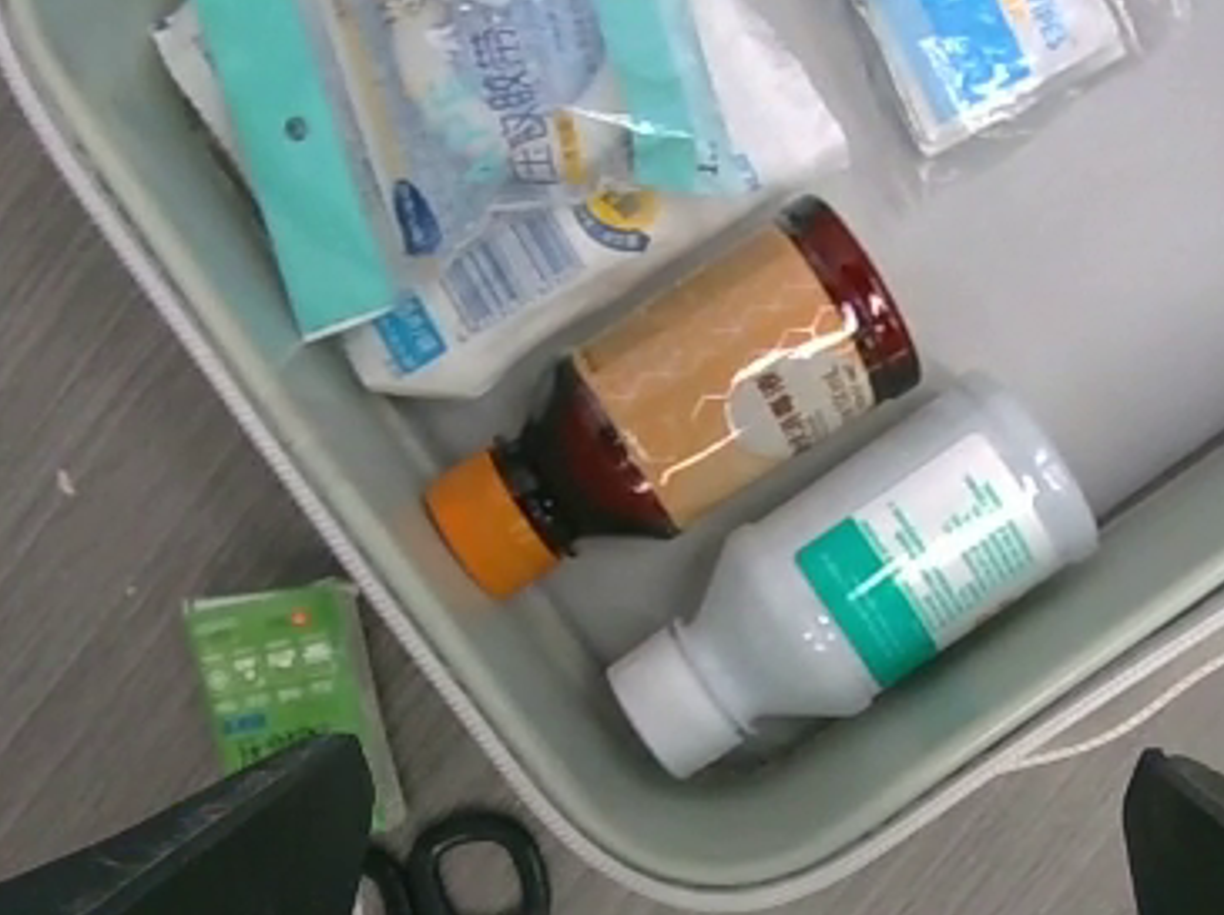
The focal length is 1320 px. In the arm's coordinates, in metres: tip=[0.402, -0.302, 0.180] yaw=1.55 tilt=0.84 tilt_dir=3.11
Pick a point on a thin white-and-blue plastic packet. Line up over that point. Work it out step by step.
Thin white-and-blue plastic packet: pixel (451, 62)
Spot straight below the gripper: (739, 679)
Gap right in the picture ~ -0.056 m
Gap up in the picture ~ 0.117 m
Picture right, in the arm's axes = (cos(yaw), sin(yaw)) = (cos(1.55), sin(1.55)) = (0.021, 1.000)
Picture up, in the arm's axes = (-sin(yaw), cos(yaw)) = (-1.000, 0.021)
Move = gap right * picture right + gap up * picture up = -0.056 * (0.021, 1.000) + 0.117 * (-1.000, 0.021) = (-0.118, -0.054) m
Target = tip + move = (0.402, -0.302) + (-0.118, -0.054) = (0.284, -0.356) m
Distance to move = sqrt((-0.118)**2 + (-0.054)**2) = 0.130 m
Already lined up (within 0.02 m)? 0.130 >= 0.02, so no
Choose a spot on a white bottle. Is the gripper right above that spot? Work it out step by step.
White bottle: pixel (840, 594)
Spot straight below the gripper: (739, 679)
Gap right in the picture ~ 0.019 m
Gap up in the picture ~ 0.017 m
Picture right, in the arm's axes = (cos(yaw), sin(yaw)) = (cos(1.55), sin(1.55)) = (0.021, 1.000)
Picture up, in the arm's axes = (-sin(yaw), cos(yaw)) = (-1.000, 0.021)
Move = gap right * picture right + gap up * picture up = 0.019 * (0.021, 1.000) + 0.017 * (-1.000, 0.021) = (-0.017, 0.019) m
Target = tip + move = (0.402, -0.302) + (-0.017, 0.019) = (0.385, -0.283) m
Distance to move = sqrt((-0.017)**2 + 0.019**2) = 0.025 m
Lined up (within 0.02 m)? 0.025 >= 0.02, so no
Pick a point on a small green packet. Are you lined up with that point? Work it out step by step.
Small green packet: pixel (280, 655)
Spot straight below the gripper: (739, 679)
Gap right in the picture ~ -0.100 m
Gap up in the picture ~ 0.002 m
Picture right, in the arm's axes = (cos(yaw), sin(yaw)) = (cos(1.55), sin(1.55)) = (0.021, 1.000)
Picture up, in the arm's axes = (-sin(yaw), cos(yaw)) = (-1.000, 0.021)
Move = gap right * picture right + gap up * picture up = -0.100 * (0.021, 1.000) + 0.002 * (-1.000, 0.021) = (-0.004, -0.100) m
Target = tip + move = (0.402, -0.302) + (-0.004, -0.100) = (0.398, -0.402) m
Distance to move = sqrt((-0.004)**2 + (-0.100)**2) = 0.100 m
Lined up (within 0.02 m)? 0.100 >= 0.02, so no
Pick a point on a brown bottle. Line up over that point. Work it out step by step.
Brown bottle: pixel (729, 377)
Spot straight below the gripper: (739, 679)
Gap right in the picture ~ -0.003 m
Gap up in the picture ~ 0.058 m
Picture right, in the arm's axes = (cos(yaw), sin(yaw)) = (cos(1.55), sin(1.55)) = (0.021, 1.000)
Picture up, in the arm's axes = (-sin(yaw), cos(yaw)) = (-1.000, 0.021)
Move = gap right * picture right + gap up * picture up = -0.003 * (0.021, 1.000) + 0.058 * (-1.000, 0.021) = (-0.058, -0.002) m
Target = tip + move = (0.402, -0.302) + (-0.058, -0.002) = (0.344, -0.304) m
Distance to move = sqrt((-0.058)**2 + (-0.002)**2) = 0.058 m
Already lined up (within 0.02 m)? 0.058 >= 0.02, so no
